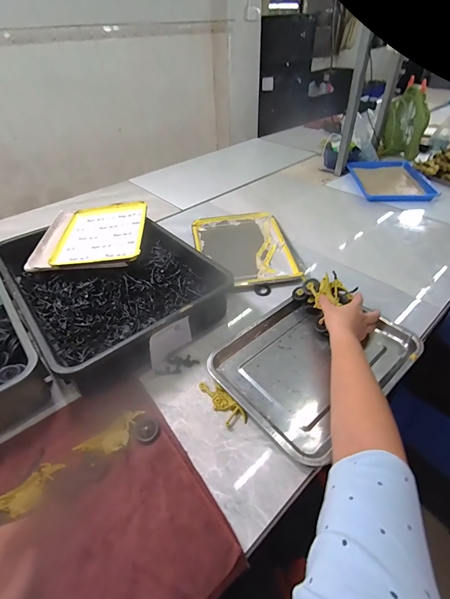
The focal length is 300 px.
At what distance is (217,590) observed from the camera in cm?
34.2

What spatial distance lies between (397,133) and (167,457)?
161.3 centimetres

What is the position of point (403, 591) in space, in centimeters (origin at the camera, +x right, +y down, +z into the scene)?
(11.2, 18.4, 19.0)

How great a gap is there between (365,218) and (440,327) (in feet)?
1.601

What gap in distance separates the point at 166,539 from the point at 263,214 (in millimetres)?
893

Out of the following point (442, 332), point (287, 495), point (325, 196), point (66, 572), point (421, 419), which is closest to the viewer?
point (66, 572)

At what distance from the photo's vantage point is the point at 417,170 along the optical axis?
1.221 meters

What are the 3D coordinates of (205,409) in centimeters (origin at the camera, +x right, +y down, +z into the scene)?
(-3.3, 18.5, 50.8)

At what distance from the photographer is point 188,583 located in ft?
1.117

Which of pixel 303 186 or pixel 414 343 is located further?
pixel 303 186

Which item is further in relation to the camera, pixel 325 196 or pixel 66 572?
pixel 325 196

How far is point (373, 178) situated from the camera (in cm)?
123.4

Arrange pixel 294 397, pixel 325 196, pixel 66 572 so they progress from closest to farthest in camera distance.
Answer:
pixel 66 572 < pixel 294 397 < pixel 325 196

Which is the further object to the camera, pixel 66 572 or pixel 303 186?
pixel 303 186

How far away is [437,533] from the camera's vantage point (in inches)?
39.64

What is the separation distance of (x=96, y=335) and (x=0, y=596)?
383 millimetres

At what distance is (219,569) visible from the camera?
1.148 ft

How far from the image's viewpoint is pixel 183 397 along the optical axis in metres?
0.526

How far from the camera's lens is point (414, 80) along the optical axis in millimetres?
1288

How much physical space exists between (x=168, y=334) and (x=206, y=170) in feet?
3.908

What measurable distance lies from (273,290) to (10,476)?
0.594 metres

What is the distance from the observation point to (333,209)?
43.46 inches

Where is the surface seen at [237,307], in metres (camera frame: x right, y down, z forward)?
(0.029, 0.018, 0.696)
